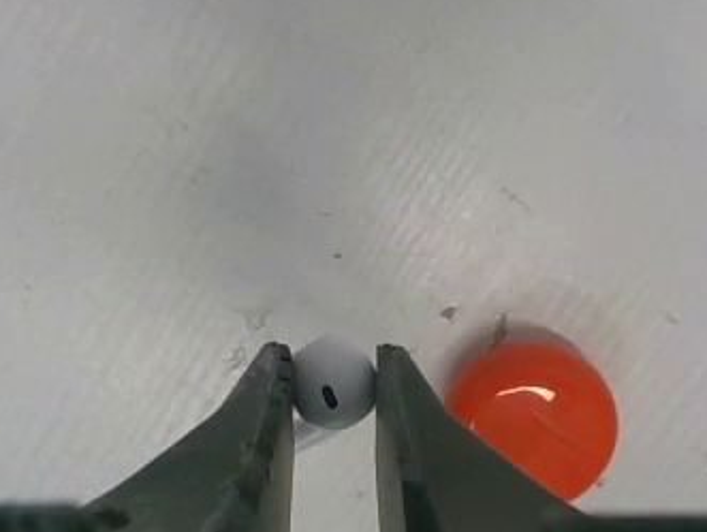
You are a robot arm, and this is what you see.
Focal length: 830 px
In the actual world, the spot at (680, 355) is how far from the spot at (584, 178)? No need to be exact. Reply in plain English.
The spot at (680, 355) and the spot at (584, 178) are 0.06 metres apart.
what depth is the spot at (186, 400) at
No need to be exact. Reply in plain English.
The distance from the camera to the spot at (186, 400) comes out to 0.23 metres.
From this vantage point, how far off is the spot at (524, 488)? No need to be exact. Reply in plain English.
The distance from the camera to the spot at (524, 488) comes out to 0.08 metres.
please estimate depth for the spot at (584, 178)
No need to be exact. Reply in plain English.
The camera depth at the spot at (584, 178) is 0.23 metres.
